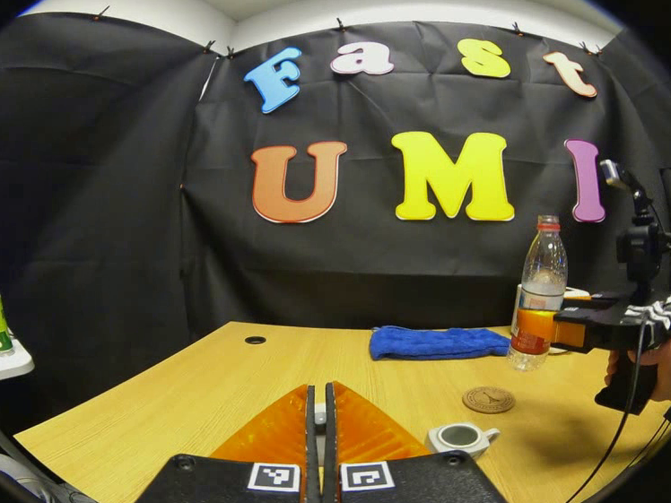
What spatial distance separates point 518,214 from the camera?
684mm

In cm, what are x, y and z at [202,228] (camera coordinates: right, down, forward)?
(-43.6, -9.2, 86.9)

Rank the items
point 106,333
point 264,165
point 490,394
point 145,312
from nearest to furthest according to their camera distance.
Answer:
1. point 490,394
2. point 106,333
3. point 145,312
4. point 264,165

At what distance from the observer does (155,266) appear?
73.0 centimetres

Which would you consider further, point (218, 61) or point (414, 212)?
point (218, 61)

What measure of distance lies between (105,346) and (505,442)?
35.44 inches

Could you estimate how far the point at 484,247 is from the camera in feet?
2.31

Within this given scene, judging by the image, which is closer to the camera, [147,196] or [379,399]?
[379,399]

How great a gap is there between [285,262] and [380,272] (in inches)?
10.64

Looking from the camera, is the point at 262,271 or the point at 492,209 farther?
the point at 262,271

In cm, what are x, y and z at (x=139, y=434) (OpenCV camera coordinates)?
(-23.1, 24.3, 21.1)

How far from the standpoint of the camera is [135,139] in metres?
0.64

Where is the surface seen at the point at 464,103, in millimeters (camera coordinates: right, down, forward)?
(413, -541, 736)

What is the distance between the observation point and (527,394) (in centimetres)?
34.3

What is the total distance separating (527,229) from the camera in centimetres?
67.4

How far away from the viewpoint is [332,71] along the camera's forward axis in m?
0.86

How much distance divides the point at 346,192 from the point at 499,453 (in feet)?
2.52

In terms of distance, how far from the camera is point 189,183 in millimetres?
849

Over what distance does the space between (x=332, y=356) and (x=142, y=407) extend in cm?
39.3

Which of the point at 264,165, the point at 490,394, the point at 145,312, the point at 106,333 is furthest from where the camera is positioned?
the point at 264,165

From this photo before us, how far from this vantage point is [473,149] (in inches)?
28.50

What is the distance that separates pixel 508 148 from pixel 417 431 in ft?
2.77

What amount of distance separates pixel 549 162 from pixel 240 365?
101.9cm
